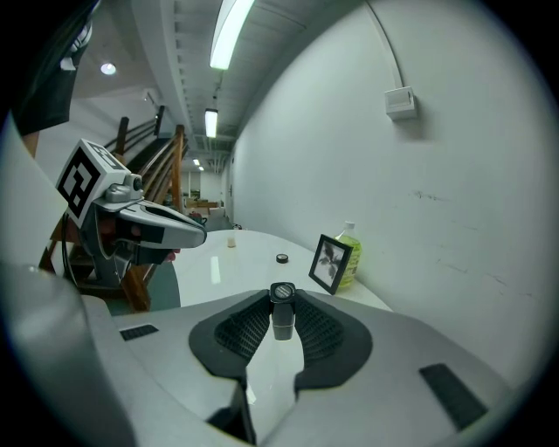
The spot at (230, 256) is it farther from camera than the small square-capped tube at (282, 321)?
Yep
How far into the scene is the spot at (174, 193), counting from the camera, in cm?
227.0 cm
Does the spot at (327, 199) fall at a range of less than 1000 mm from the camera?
Yep
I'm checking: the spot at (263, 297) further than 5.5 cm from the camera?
Yep
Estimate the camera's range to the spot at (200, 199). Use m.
4.008 m
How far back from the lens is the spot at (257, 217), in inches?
57.8 in
